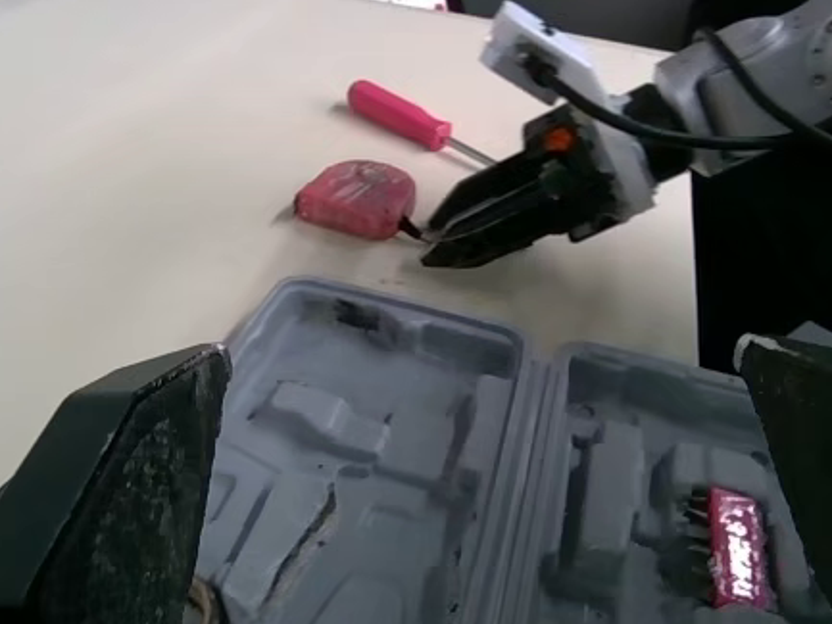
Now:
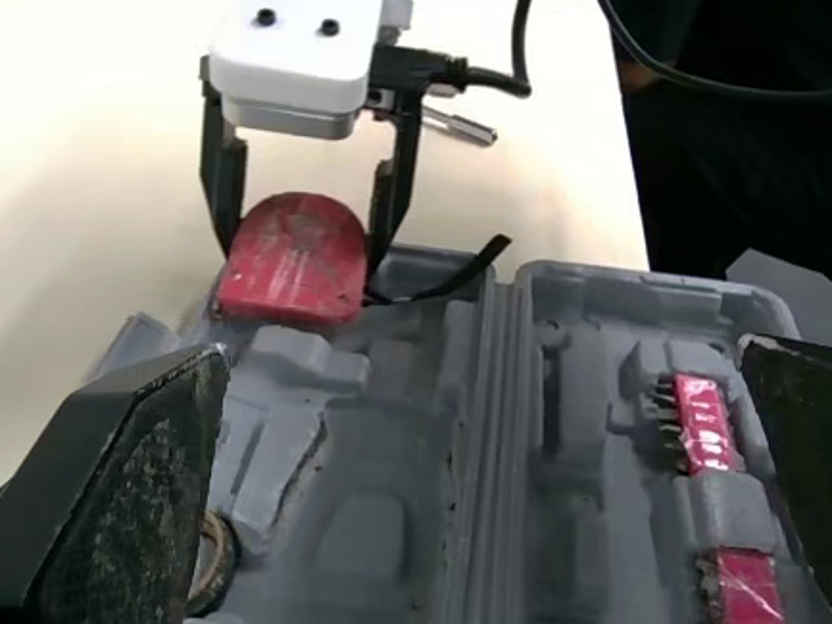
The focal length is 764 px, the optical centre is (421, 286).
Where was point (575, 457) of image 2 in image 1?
[592, 567]
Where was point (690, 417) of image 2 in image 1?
[723, 539]
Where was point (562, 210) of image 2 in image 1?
[612, 285]
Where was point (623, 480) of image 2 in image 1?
[641, 601]
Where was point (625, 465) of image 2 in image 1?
[645, 584]
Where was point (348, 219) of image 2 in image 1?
moved
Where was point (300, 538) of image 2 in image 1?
[291, 620]
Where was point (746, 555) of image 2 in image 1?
out of view
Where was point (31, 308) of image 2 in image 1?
[62, 328]
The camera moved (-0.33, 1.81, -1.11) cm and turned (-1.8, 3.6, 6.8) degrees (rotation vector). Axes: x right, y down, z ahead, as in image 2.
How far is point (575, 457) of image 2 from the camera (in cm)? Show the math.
Same point in image 1: (592, 567)
Lens distortion: small
Without the rotation = (592, 567) rotated by (1.8, -3.6, -6.8) degrees = (571, 518)
Parallax in y = 518 − 457 = 61 px
Pixels from centre = 518 − 286 = 232 px
Depth = (focal length × move down − pixels from centre × move ahead) / parallax = (764 × 1.81 − 232 × (-1.11)) / 61 = (1382.84 − (-257.52)) / 61 = 1640.36 / 61 = 26.9 cm
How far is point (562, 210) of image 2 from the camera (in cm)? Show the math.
Same point in image 1: (612, 285)
Lens distortion: small
Without the rotation = (612, 285) rotated by (1.8, -3.6, -6.8) degrees = (559, 242)
Parallax in y = 242 − 210 = 32 px
Pixels from centre = 242 − 286 = -44 px
Depth = (focal length × move down − pixels from centre × move ahead) / parallax = (764 × 1.81 − (-44) × (-1.11)) / 32 = (1382.84 − 48.84) / 32 = 1334 / 32 = 41.7 cm
